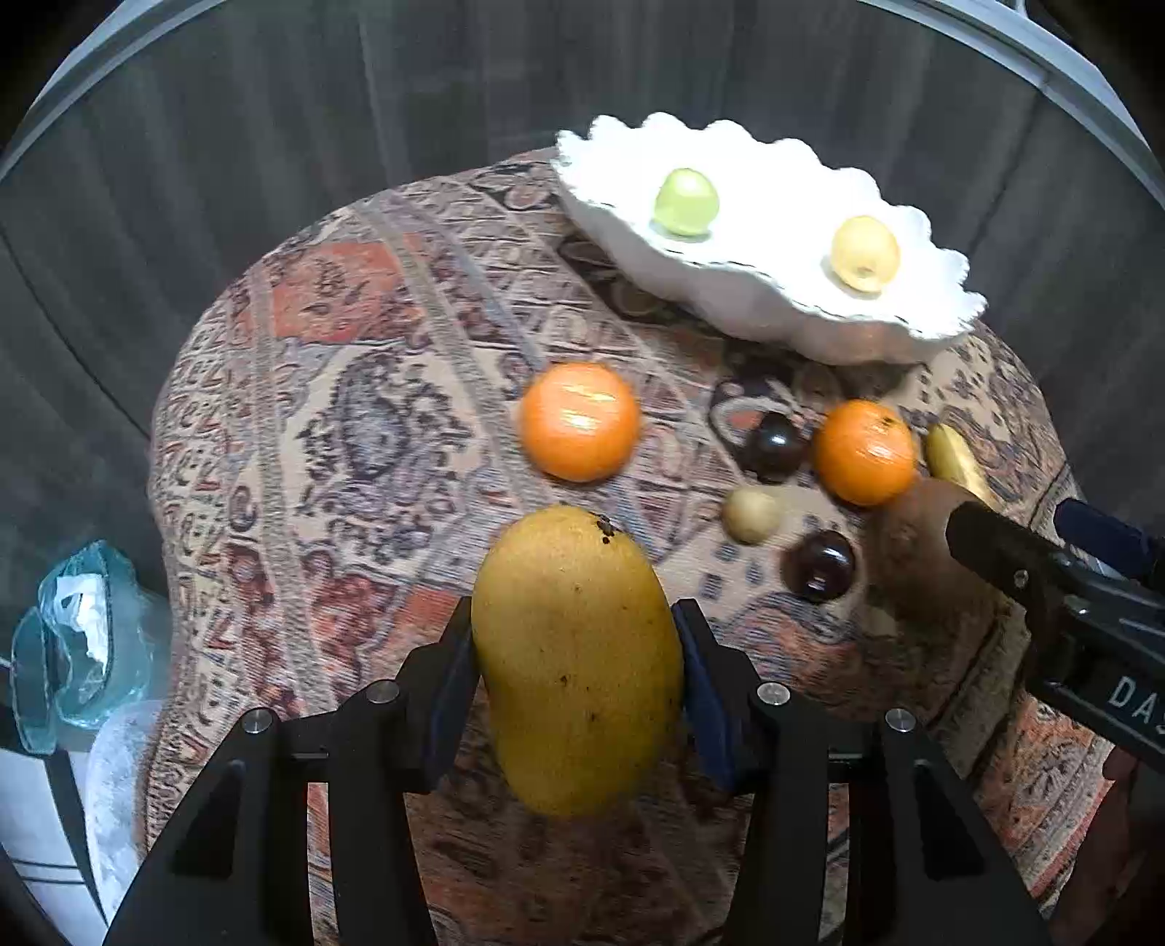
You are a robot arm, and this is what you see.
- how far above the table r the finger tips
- 1.8 cm
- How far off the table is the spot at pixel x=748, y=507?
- 1.6 cm
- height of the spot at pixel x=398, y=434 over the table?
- 0.0 cm
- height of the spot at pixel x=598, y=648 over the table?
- 5.6 cm
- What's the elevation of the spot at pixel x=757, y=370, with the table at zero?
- 0.0 cm
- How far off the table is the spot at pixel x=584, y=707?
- 5.4 cm
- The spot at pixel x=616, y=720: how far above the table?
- 5.3 cm
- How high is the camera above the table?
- 14.8 cm
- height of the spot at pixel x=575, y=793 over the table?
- 4.7 cm
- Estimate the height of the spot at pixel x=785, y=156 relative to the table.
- 6.1 cm
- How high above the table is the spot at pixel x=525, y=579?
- 5.6 cm
